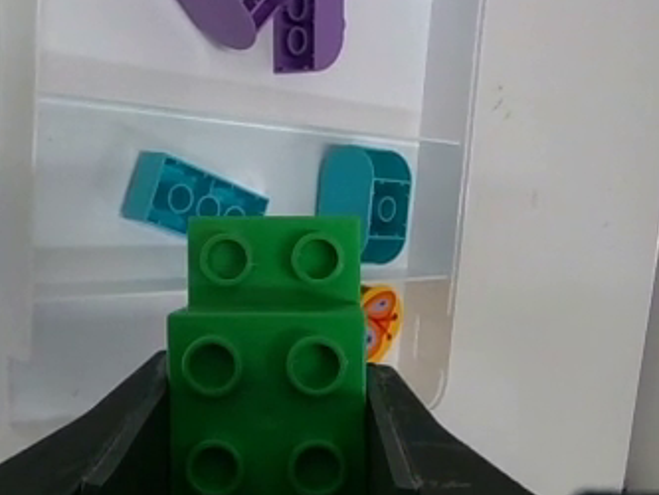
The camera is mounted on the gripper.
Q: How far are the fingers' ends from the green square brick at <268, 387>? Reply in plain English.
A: Straight-line range from the fingertips to the green square brick at <268, 387>: 2.3 cm.
